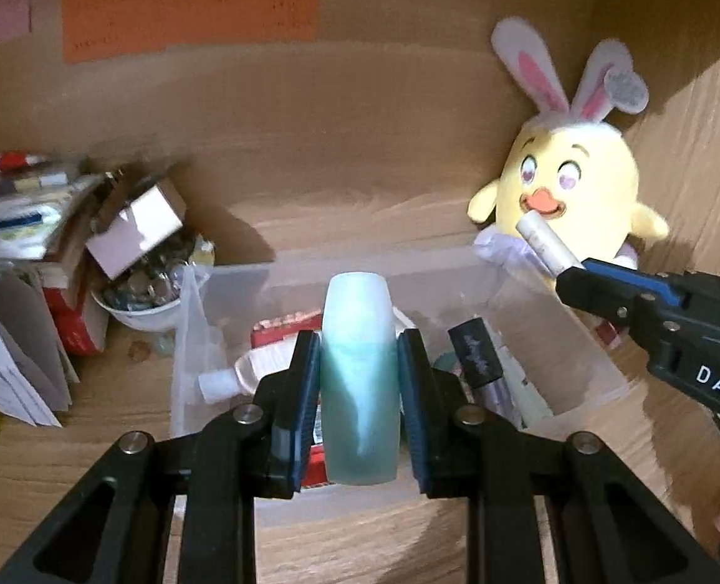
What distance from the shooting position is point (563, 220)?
0.30 metres

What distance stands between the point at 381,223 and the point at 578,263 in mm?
253

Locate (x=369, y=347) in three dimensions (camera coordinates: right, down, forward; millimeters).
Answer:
(3, 17, 117)

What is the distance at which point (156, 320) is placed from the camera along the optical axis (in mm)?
251

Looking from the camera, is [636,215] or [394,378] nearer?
[394,378]

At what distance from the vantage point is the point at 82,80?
203 mm

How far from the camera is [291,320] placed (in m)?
0.27

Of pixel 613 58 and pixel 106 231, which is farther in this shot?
pixel 613 58

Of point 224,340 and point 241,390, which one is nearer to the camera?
point 241,390

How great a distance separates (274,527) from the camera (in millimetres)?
193

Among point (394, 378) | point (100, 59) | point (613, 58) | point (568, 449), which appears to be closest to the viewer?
point (568, 449)

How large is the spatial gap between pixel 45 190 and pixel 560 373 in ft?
1.28

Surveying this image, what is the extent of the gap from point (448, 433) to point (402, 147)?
1.038ft

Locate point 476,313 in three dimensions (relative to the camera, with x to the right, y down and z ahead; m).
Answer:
(0.107, 0.021, 0.342)

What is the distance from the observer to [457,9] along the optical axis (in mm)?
264

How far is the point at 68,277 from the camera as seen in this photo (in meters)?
0.20

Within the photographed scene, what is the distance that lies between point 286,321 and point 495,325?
187 millimetres

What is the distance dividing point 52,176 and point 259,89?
178 mm

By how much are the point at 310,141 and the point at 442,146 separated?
136 mm

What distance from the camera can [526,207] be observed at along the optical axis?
323mm

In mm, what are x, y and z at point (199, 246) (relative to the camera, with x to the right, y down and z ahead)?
(-127, -34, 284)

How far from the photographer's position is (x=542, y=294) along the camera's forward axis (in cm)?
27.0

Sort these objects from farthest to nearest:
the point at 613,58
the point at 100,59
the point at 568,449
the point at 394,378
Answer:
the point at 613,58
the point at 100,59
the point at 394,378
the point at 568,449
